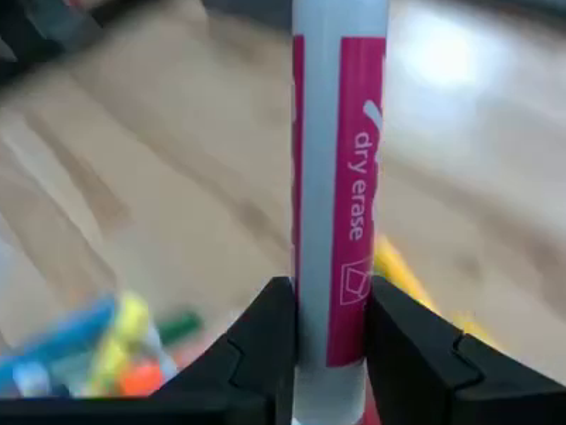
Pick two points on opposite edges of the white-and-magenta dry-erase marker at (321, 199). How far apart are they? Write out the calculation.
Actual size ≈ 1.5 cm
Edge pixels: (292, 198), (374, 201)
Apparent size = √((374 - 292)² + (201 - 198)²) = 82 px
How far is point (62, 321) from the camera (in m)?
0.335
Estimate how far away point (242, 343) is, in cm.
7.2
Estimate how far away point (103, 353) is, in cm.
28.0
